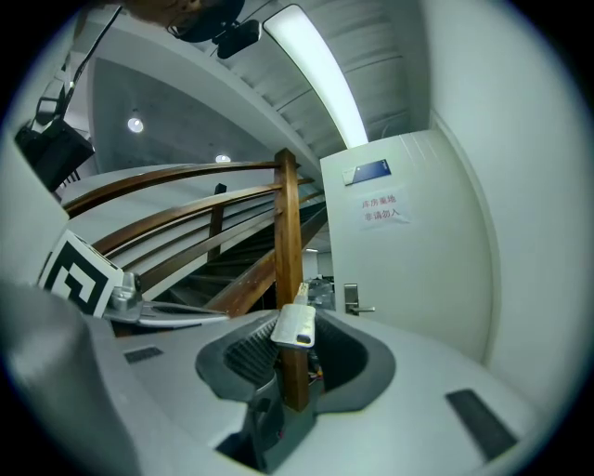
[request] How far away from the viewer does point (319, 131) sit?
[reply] About 48.0 in
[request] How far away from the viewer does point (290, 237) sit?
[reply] About 38.9 in
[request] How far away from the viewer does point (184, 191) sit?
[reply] About 62.2 in
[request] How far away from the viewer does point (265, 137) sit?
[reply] About 40.2 in
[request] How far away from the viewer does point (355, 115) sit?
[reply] About 29.8 in
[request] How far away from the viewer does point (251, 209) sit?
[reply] About 94.3 in
